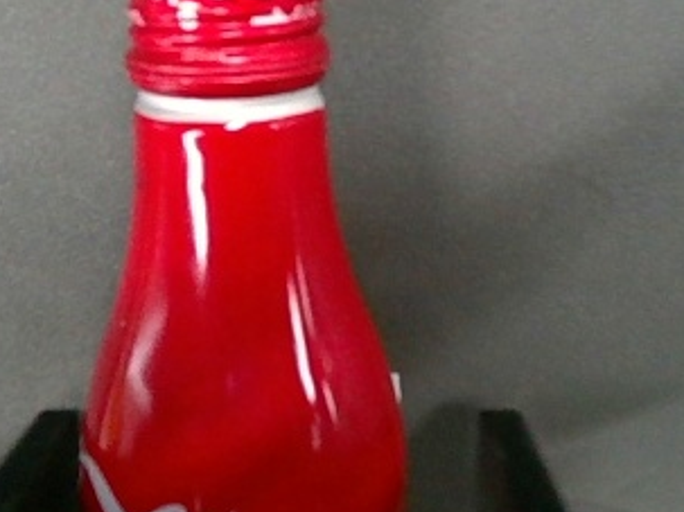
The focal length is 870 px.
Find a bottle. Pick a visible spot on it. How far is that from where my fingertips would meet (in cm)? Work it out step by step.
Where the fingertips would meet: pixel (269, 442), depth ~ 15.5 cm
Bottle: pixel (247, 474), depth ~ 11.3 cm
Ahead = object depth - fingertip depth = 11.3 - 15.5 = -4.2 cm
Right of the fingertips ~ 0.0 cm
Down from the fingertips ~ -1.0 cm
Total distance = sqrt(ahead**2 + right**2 + down**2) = sqrt((-4.2)**2 + 0.0**2 + (-1.0)**2) = 4.3 cm
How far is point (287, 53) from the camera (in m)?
0.11
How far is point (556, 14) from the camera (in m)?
0.14
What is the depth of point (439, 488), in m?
0.16
